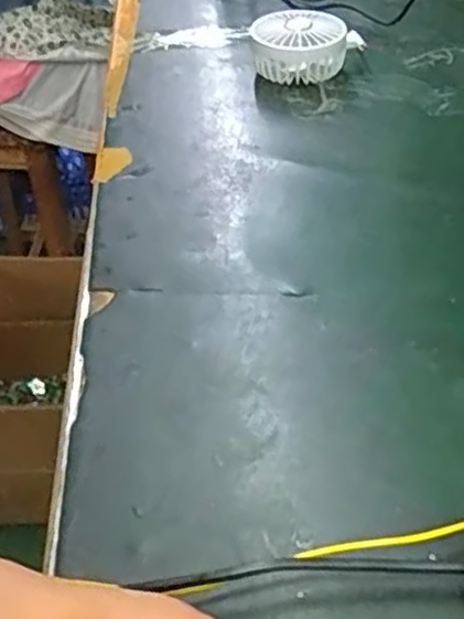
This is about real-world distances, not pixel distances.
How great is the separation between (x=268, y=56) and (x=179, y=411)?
37.7 cm

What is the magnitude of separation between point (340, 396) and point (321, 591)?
0.108 m

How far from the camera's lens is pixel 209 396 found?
40.2cm

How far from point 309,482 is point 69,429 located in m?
0.127

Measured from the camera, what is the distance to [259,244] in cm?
49.5

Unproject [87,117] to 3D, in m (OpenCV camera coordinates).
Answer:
(-0.197, -0.261, 0.976)

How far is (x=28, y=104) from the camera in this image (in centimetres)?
92.4

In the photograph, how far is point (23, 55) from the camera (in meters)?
0.918

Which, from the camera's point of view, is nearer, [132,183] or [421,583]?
[421,583]

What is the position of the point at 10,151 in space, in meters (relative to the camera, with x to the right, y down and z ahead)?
(-0.305, -0.217, 0.993)

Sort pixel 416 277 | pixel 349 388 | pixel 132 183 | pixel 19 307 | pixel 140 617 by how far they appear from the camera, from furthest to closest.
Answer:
1. pixel 19 307
2. pixel 132 183
3. pixel 416 277
4. pixel 349 388
5. pixel 140 617

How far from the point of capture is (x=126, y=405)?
0.402 metres

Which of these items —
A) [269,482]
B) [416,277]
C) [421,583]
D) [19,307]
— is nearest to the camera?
[421,583]

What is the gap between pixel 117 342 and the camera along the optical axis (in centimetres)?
43.4

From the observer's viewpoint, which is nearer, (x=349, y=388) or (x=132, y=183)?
(x=349, y=388)

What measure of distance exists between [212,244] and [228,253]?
0.015m

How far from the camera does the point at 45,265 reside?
114.3 cm

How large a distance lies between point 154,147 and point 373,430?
1.019 ft

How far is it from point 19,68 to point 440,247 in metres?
0.660

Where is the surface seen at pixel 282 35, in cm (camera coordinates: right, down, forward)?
(4.5, -24.4, 63.0)

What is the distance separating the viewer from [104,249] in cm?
49.4

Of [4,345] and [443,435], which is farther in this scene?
[4,345]

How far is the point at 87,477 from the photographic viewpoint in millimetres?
370
